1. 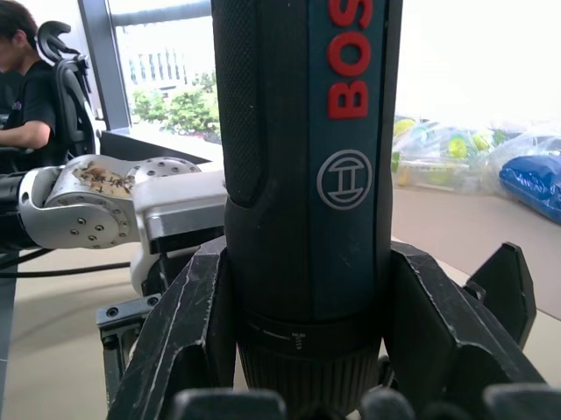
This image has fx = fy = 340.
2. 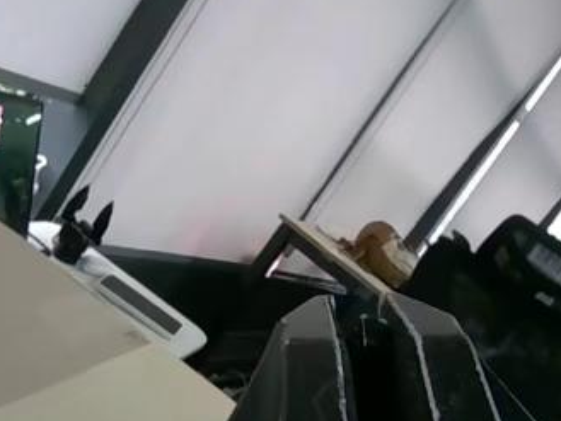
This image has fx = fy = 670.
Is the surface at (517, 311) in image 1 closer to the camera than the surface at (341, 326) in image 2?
no

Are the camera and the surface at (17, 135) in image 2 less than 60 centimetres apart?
no

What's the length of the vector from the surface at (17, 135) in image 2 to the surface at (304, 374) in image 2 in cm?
95.7 centimetres

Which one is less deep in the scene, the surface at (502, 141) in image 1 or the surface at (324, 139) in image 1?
the surface at (324, 139) in image 1

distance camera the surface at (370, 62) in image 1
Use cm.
6.0 centimetres

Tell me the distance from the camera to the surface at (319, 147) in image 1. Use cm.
6.1 centimetres

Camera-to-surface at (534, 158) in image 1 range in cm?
46.8 centimetres

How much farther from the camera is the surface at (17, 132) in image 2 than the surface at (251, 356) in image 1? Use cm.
86.4 centimetres

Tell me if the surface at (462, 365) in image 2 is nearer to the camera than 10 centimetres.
yes

